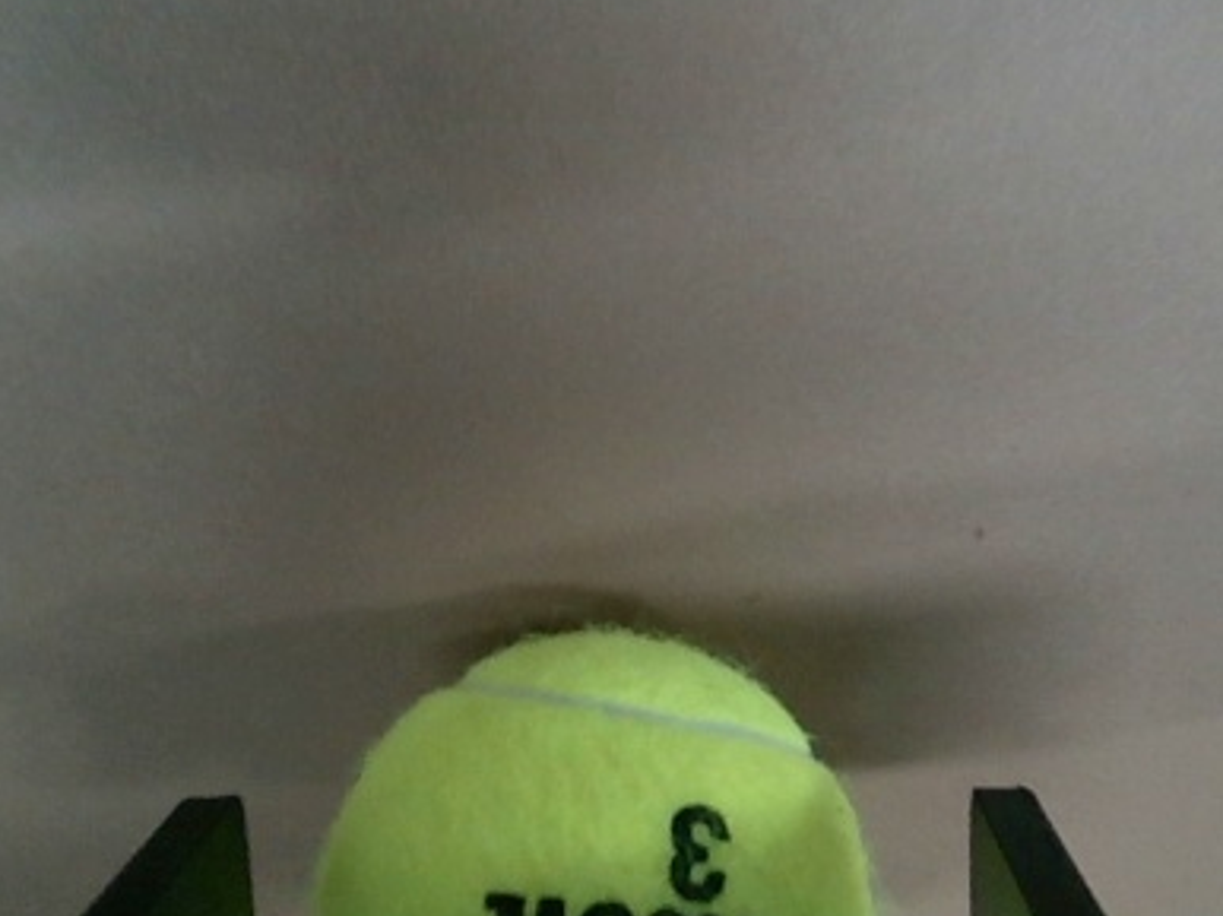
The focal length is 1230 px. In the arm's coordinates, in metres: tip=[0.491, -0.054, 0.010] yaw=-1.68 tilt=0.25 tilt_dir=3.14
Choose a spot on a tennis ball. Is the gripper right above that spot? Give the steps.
Tennis ball: pixel (597, 914)
Going straight down, the gripper lands at: (612, 753)
Gap right in the picture ≈ 0.000 m
Gap up in the picture ≈ 0.021 m (measured in the arm's xy plane; from this camera angle, the point appears below the landing spot)
Picture right, in the arm's axes = (cos(yaw), sin(yaw)) = (cos(-1.68), sin(-1.68)) = (-0.109, -0.994)
Picture up, in the arm's axes = (-sin(yaw), cos(yaw)) = (0.994, -0.109)
Move = gap right · picture right + gap up · picture up = 0.000 · (-0.109, -0.994) + 0.021 · (0.994, -0.109) = (0.021, -0.002) m
New position = tip + move = (0.491, -0.054) + (0.021, -0.002) = (0.512, -0.056) m
Distance to move = √(0.021² + (-0.002)²) = 0.021 m
Lined up (within 0.02 m)? 0.021 ≥ 0.02, so no
